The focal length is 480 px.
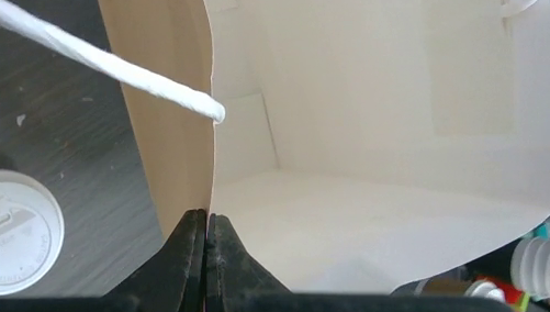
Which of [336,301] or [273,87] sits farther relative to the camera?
[273,87]

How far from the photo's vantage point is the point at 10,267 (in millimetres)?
310

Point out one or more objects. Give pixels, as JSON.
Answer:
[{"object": "wall", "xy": [183, 160]}]

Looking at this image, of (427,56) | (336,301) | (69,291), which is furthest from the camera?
(69,291)

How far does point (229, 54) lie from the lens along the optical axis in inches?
13.50

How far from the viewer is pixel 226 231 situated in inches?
4.83

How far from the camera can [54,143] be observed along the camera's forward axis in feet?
1.38

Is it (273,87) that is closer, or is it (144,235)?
(273,87)

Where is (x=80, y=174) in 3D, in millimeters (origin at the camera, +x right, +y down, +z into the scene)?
(-188, 17, 437)

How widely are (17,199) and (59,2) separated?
0.678 feet

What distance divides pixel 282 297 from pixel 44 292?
0.45 metres

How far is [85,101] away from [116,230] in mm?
132

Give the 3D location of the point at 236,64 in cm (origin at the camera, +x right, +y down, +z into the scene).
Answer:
(-2.9, -6.7, 34.7)

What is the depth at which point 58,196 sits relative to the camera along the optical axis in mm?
423

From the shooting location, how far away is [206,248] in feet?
0.36

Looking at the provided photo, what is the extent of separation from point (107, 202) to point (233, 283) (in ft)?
1.32

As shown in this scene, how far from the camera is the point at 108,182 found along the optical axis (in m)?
0.46

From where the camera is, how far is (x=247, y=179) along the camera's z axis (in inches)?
13.89
